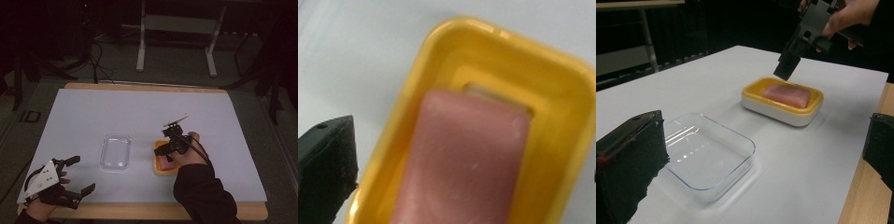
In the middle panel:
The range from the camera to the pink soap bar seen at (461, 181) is 13 cm.
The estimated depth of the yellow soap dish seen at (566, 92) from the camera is 15 cm.
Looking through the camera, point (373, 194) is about 14 cm away.
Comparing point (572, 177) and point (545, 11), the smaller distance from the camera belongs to point (572, 177).
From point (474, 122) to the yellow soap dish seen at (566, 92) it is 6 cm.
